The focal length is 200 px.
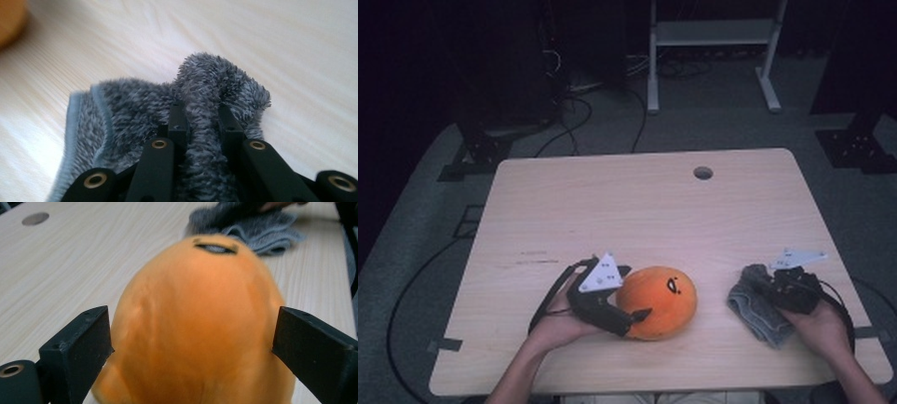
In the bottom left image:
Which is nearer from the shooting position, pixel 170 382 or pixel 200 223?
pixel 170 382

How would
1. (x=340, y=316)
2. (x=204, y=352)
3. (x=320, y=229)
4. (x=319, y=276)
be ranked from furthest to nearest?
1. (x=320, y=229)
2. (x=319, y=276)
3. (x=340, y=316)
4. (x=204, y=352)

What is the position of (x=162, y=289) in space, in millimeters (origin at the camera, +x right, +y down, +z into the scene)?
(-9, -7, 106)

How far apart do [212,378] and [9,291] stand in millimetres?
295

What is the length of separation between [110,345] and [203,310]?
48 millimetres

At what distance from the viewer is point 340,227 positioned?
0.312 meters

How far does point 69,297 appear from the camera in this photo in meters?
0.249

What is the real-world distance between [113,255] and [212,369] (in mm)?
251

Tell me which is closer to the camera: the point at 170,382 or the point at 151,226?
the point at 170,382

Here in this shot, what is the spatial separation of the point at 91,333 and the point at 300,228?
1.148 ft

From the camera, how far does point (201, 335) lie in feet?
0.315

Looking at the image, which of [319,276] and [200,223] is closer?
[319,276]

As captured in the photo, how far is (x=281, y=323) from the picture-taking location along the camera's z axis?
0.316 ft

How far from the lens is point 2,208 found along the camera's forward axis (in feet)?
5.468

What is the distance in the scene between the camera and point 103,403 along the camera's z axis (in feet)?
0.347

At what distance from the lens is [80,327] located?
2.96 inches

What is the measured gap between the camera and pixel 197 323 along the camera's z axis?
96 mm

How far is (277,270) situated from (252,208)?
9.7cm

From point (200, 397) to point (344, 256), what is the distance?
11.61 inches

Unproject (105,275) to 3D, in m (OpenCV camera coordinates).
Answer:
(-0.098, -0.036, 0.269)

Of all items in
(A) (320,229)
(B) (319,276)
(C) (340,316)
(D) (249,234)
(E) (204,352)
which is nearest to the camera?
(E) (204,352)

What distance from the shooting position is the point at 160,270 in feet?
0.372

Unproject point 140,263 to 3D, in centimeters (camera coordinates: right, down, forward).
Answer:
(-5.4, -5.6, 28.3)
